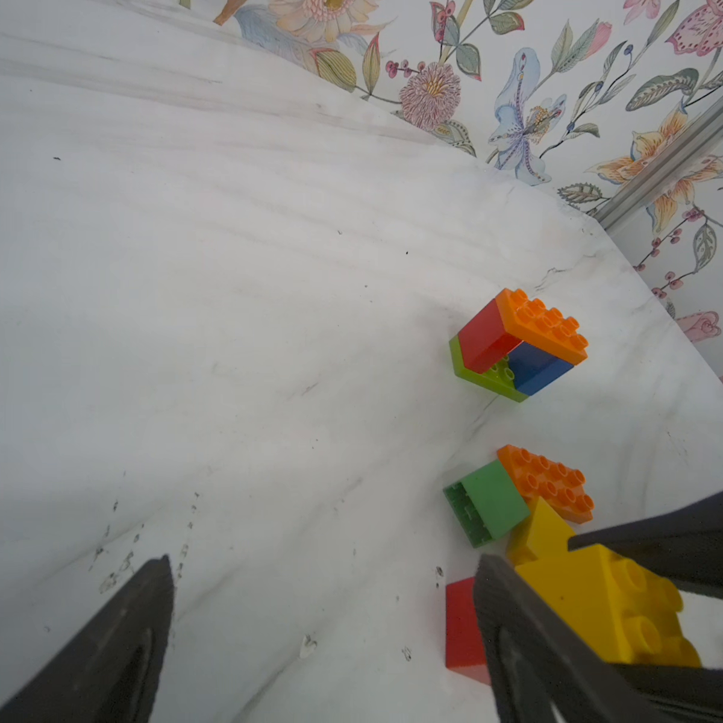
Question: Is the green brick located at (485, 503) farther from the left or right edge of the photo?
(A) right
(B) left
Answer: (B)

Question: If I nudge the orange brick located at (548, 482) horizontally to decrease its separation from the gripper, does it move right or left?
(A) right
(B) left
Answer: (B)

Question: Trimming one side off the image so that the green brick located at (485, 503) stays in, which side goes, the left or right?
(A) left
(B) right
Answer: (A)

